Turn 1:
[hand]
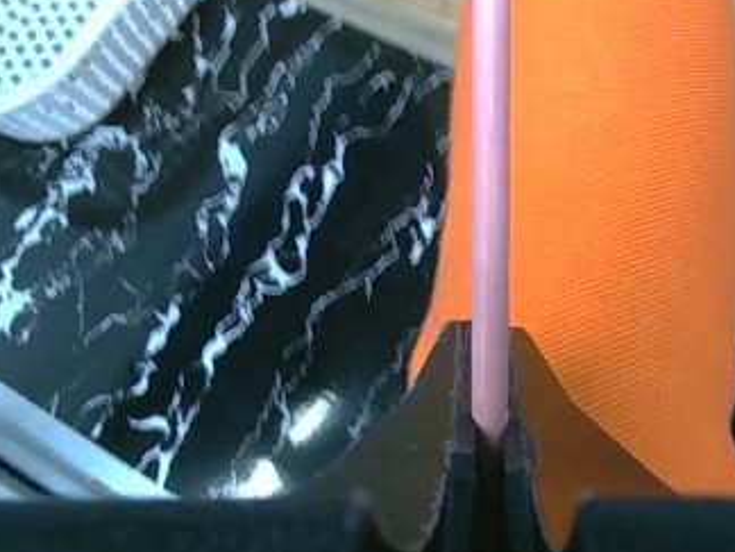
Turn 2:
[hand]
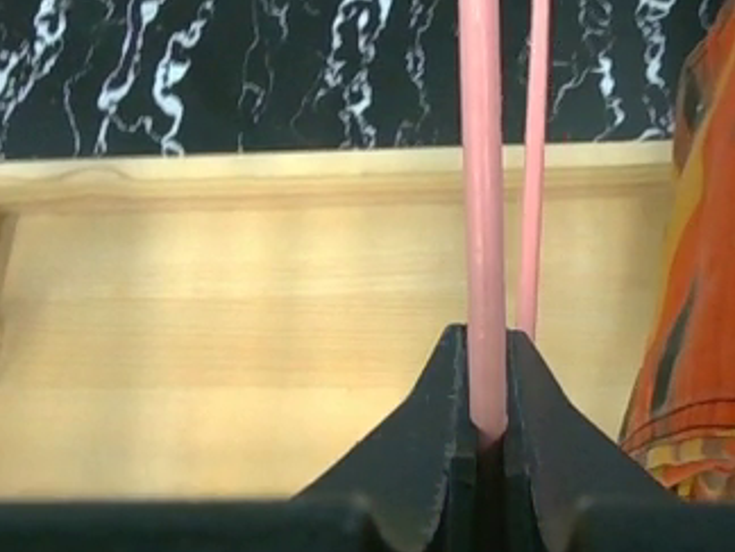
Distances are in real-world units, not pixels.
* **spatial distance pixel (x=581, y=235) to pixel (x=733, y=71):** 0.27 metres
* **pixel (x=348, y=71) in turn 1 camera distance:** 0.55 metres
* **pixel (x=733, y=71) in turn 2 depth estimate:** 0.28 metres
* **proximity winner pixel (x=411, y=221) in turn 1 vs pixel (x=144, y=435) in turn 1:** Pixel (x=144, y=435) in turn 1
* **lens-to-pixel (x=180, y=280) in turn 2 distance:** 0.60 metres
